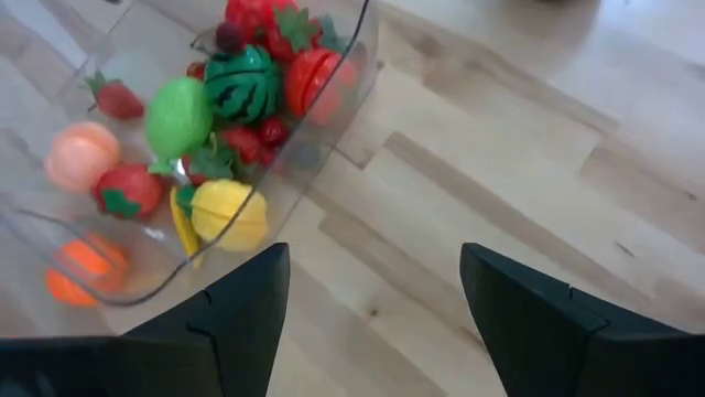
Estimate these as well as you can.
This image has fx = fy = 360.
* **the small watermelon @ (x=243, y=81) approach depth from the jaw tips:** 7.0 in
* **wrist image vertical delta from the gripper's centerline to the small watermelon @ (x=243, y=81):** 1.7 in up
